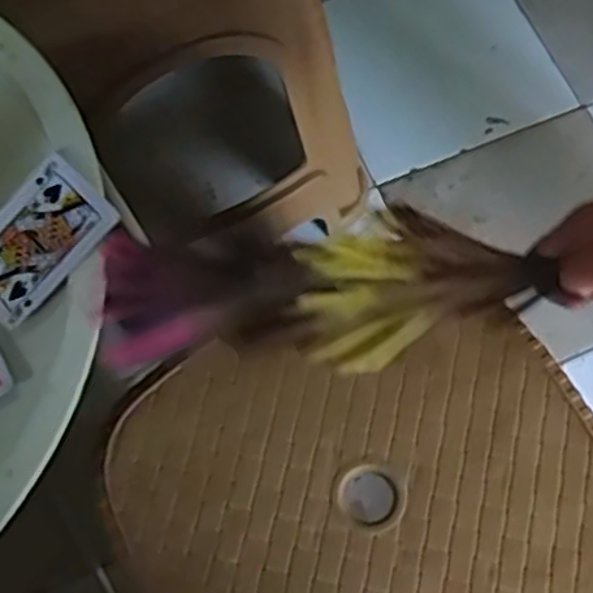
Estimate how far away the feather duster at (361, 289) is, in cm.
46.2
